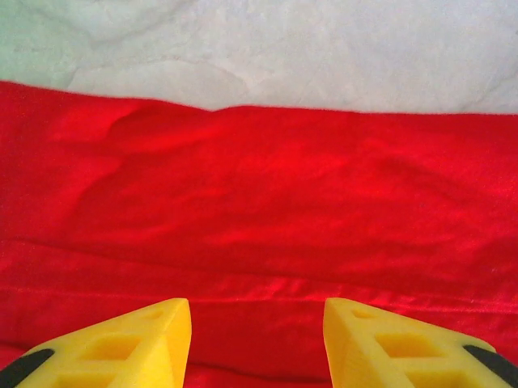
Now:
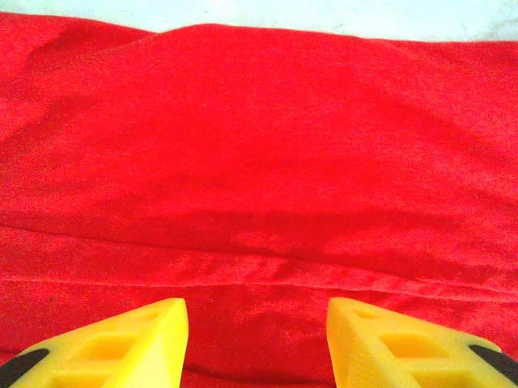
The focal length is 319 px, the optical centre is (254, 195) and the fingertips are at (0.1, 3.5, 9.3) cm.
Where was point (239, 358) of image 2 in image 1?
[268, 362]
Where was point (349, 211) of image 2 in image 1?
[354, 242]
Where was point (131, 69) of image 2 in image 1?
[188, 137]
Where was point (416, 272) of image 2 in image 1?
[411, 288]
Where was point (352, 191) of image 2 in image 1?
[357, 227]
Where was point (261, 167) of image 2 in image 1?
[285, 209]
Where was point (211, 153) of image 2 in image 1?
[246, 198]
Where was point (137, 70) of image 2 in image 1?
[192, 138]
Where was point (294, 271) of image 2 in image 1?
[311, 289]
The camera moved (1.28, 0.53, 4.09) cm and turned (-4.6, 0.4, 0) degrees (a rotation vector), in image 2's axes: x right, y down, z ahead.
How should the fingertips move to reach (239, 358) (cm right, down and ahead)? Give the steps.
In image 1: (268, 362)
Lens distortion: small
With the camera's turn undone = (268, 362) rotated by (4.6, -0.4, 0) degrees = (265, 331)
Shift in y = 331 - 358 = -27 px
Pixels from centre = 331 - 195 = 136 px
Depth = (focal length · move down - pixels from centre · move ahead) / shift = (319 · 0.53 - 136 · 4.09) / (-27) = (169.07 - 556.24) / (-27) = -387.17 / (-27) = 14.3 cm
Right of the camera = (x - centre x) · depth / focal length = (239 - 254) · 14.3 / 319 = -0.7 cm
Down from the camera = (y - centre y) · depth / focal length = (358 - 195) · 14.3 / 319 = 7.3 cm
Offset = (right, down, depth) - fingertips = (-0.7, 7.3, 14.3) - (0.1, 3.5, 9.3) = (-0.8, 3.8, 5.0) cm
Between the fingers? no
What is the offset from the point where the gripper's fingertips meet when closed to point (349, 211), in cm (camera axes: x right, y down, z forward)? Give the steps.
In image 1: (354, 242)
Lens distortion: small
With the camera's turn undone = (354, 242) rotated by (4.6, -0.4, 0) degrees = (351, 216)
Shift in y = 216 - 211 = 5 px, too small to triangulate
Estimated depth ≈ 13.4 cm
Right of the camera = (x - centre x) · depth / focal length = (349 - 254) · 13.4 / 319 = 4.0 cm
Down from the camera = (y - centre y) · depth / focal length = (211 - 195) · 13.4 / 319 = 0.7 cm
Offset = (right, down, depth) - fingertips = (4.0, 0.7, 13.4) - (0.1, 3.5, 9.3) = (3.9, -2.8, 4.1) cm
Between the fingers? no
